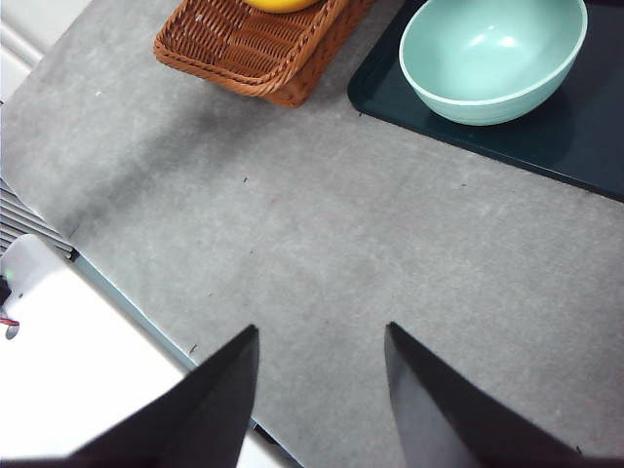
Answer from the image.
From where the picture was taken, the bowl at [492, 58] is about 36 centimeters away.
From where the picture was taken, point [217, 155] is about 44 centimeters away.
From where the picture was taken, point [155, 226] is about 44 centimeters away.
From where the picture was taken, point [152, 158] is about 48 centimeters away.
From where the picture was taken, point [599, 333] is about 26 centimeters away.
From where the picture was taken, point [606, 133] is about 30 centimeters away.
